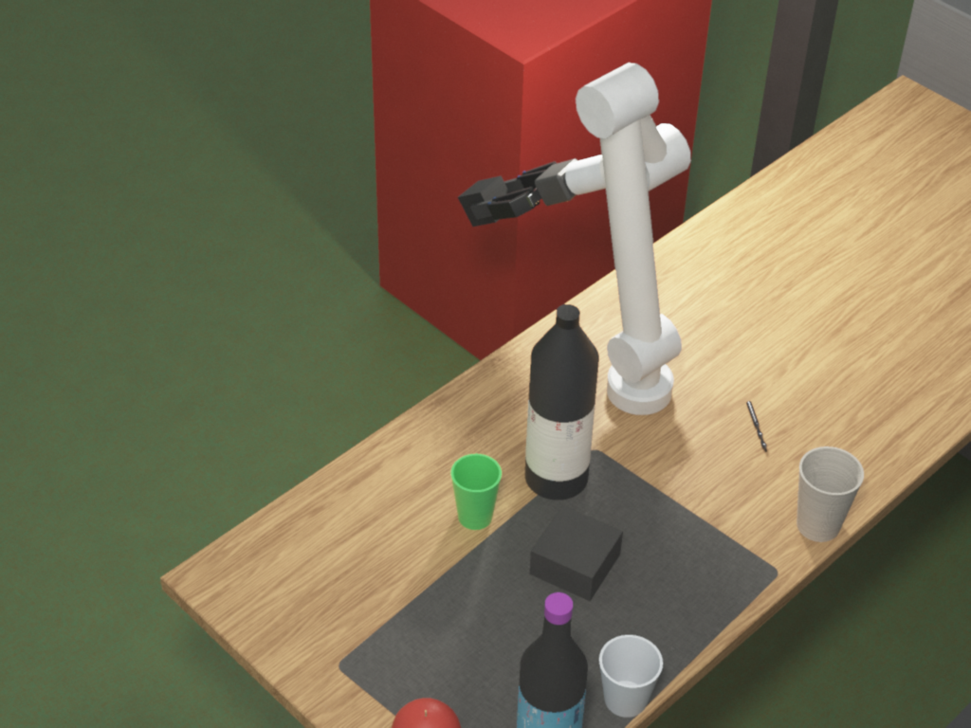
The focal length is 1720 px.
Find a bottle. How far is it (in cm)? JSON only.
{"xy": [553, 672], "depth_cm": 188.9}
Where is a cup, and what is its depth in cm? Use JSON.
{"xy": [475, 489], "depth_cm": 231.2}
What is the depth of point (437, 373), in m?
3.559
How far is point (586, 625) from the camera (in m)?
2.194
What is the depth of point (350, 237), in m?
3.855
